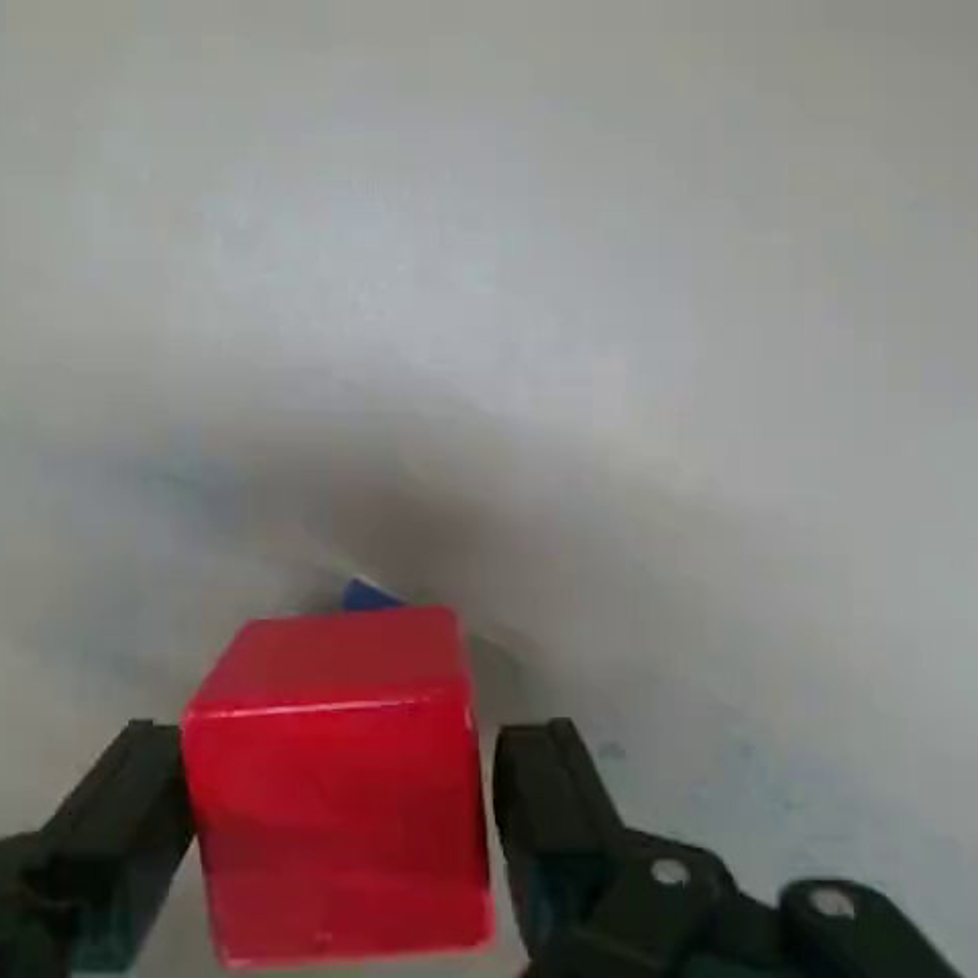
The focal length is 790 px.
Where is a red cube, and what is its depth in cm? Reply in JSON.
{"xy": [331, 742], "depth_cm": 12.1}
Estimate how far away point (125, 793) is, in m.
0.113
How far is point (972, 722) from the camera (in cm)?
23.4
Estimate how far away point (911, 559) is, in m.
0.228
